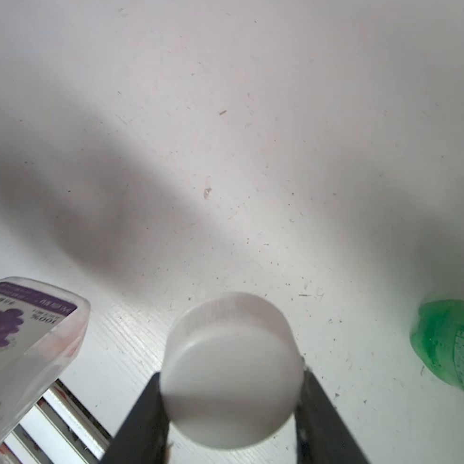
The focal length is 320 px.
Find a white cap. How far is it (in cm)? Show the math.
Position in the image: (233, 363)
Edges: (201, 303), (257, 442)
Size in the image = √((257 − 201)² + (442 − 303)²) = 150 px
Real size ≈ 3.8 cm
Depth = focal length × real size / size in the image = 320 × 3.8 / 150 = 8.1 cm
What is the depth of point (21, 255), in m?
0.314
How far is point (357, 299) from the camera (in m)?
0.299
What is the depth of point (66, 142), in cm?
32.9
